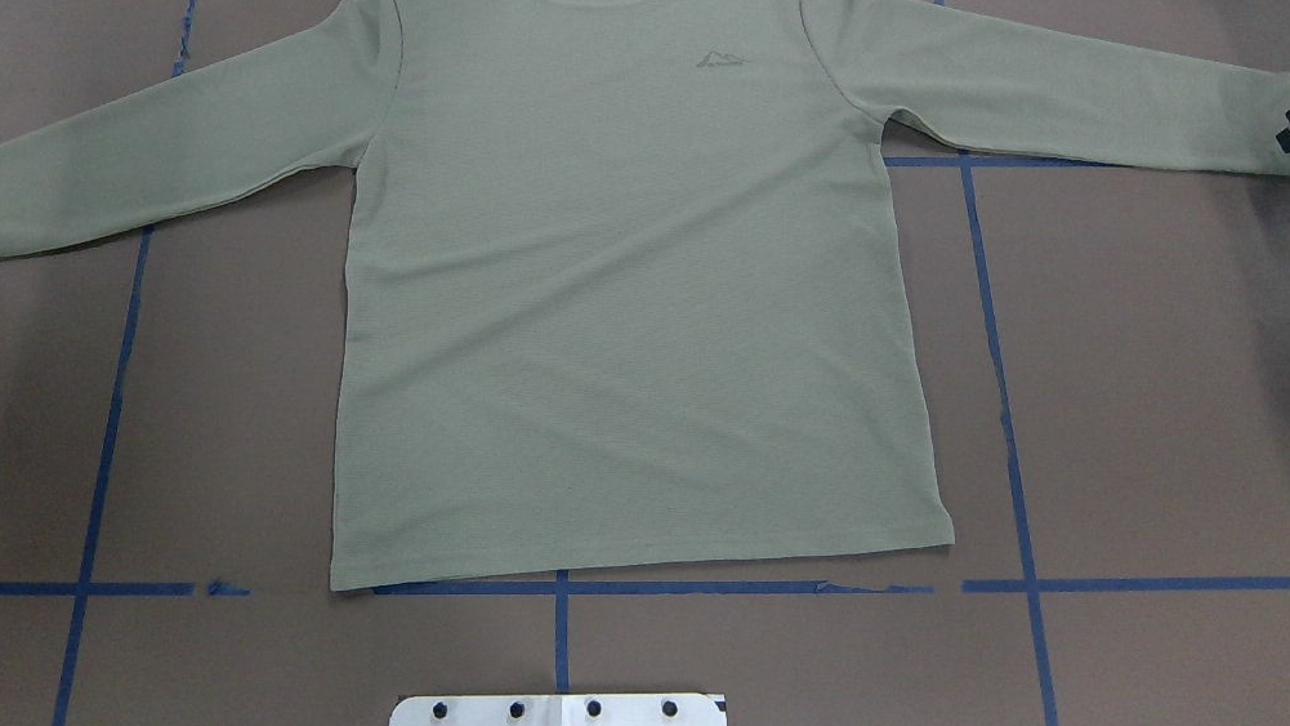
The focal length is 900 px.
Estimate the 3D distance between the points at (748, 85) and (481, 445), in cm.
45.2
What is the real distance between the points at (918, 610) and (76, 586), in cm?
70.7
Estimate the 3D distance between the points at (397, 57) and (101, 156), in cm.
30.8
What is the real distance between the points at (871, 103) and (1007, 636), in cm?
50.3
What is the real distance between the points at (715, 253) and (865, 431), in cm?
21.1
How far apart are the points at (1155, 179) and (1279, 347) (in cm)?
19.0
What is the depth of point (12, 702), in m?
0.720
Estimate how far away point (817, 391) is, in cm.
81.8
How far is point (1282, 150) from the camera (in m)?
0.898
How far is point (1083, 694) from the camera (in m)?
0.736
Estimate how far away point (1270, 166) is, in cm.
89.8
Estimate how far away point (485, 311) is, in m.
0.833
